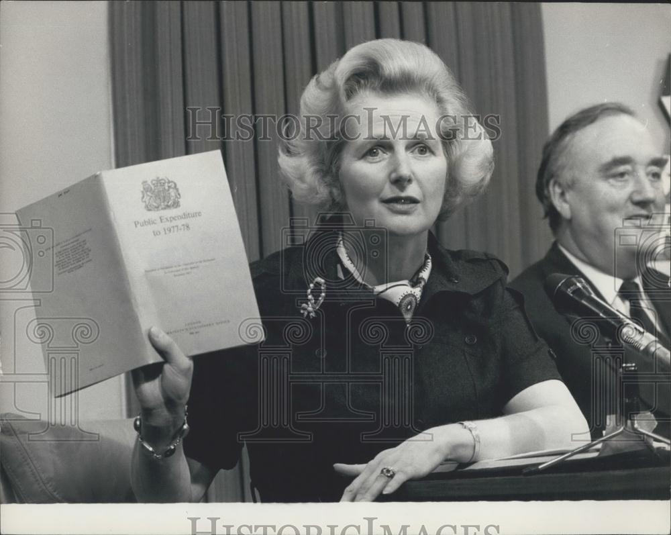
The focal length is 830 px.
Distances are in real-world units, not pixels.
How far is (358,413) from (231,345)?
0.39 m

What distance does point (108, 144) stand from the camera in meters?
2.23

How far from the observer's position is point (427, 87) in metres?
2.23

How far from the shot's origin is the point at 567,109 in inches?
91.4

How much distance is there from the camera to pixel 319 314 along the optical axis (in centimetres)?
220

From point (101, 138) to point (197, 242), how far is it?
46 centimetres

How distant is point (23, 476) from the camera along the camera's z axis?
2.12 m

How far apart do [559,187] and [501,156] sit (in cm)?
19

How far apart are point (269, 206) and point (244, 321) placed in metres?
0.34

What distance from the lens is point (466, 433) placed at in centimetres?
212

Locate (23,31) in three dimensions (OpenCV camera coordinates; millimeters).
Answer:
(-843, -636, 2250)

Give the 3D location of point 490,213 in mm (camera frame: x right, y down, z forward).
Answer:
(425, -149, 2291)

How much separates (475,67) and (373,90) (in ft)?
1.05

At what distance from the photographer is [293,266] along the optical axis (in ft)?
7.27

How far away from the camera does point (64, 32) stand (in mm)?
2250

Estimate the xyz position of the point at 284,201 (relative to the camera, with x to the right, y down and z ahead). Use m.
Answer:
(-0.14, -0.18, 2.24)

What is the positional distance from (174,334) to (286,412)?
38 centimetres

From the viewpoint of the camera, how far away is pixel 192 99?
7.39 feet
